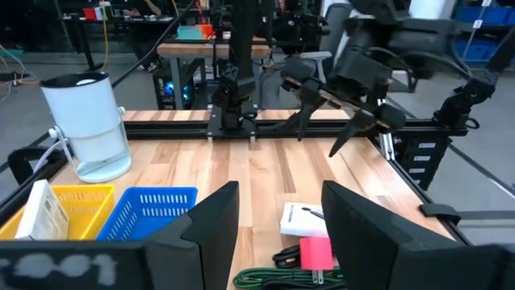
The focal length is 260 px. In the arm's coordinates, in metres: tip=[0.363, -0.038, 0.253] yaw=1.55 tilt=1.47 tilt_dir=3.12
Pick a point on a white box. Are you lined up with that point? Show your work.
White box: at (45, 221)
Spot straight below the gripper: below the picture
Gap right in the picture ≈ -0.292 m
Gap up in the picture ≈ 0.174 m
Picture right, in the arm's axes = (cos(yaw), sin(yaw)) = (cos(1.55), sin(1.55)) = (0.021, 1.000)
Picture up, in the arm's axes = (-sin(yaw), cos(yaw)) = (-1.000, 0.021)
Move = gap right × picture right + gap up × picture up = -0.292 × (0.021, 1.000) + 0.174 × (-1.000, 0.021) = (-0.180, -0.288) m
Goal = tip + move = (0.363, -0.038) + (-0.180, -0.288) = (0.183, -0.326) m
Distance to move = √((-0.180)² + (-0.288)²) = 0.340 m
Lined up (within 0.02 m)? 0.340 ≥ 0.02, so no
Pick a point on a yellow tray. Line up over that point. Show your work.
Yellow tray: at (86, 200)
Spot straight below the gripper: below the picture
Gap right in the picture ≈ -0.286 m
Gap up in the picture ≈ 0.246 m
Picture right, in the arm's axes = (cos(yaw), sin(yaw)) = (cos(1.55), sin(1.55)) = (0.021, 1.000)
Picture up, in the arm's axes = (-sin(yaw), cos(yaw)) = (-1.000, 0.021)
Move = gap right × picture right + gap up × picture up = -0.286 × (0.021, 1.000) + 0.246 × (-1.000, 0.021) = (-0.252, -0.281) m
Goal = tip + move = (0.363, -0.038) + (-0.252, -0.281) = (0.111, -0.319) m
Distance to move = √((-0.252)² + (-0.281)²) = 0.377 m
Lined up already (within 0.02 m)? 0.377 ≥ 0.02, so no
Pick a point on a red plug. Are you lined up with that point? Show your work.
Red plug: at (315, 246)
Spot straight below the gripper: below the picture
Gap right in the picture ≈ 0.065 m
Gap up in the picture ≈ 0.150 m
Picture right, in the arm's axes = (cos(yaw), sin(yaw)) = (cos(1.55), sin(1.55)) = (0.021, 1.000)
Picture up, in the arm's axes = (-sin(yaw), cos(yaw)) = (-1.000, 0.021)
Move = gap right × picture right + gap up × picture up = 0.065 × (0.021, 1.000) + 0.150 × (-1.000, 0.021) = (-0.149, 0.068) m
Goal = tip + move = (0.363, -0.038) + (-0.149, 0.068) = (0.214, 0.030) m
Distance to move = √((-0.149)² + 0.068²) = 0.164 m
Lined up (within 0.02 m)? 0.164 ≥ 0.02, so no
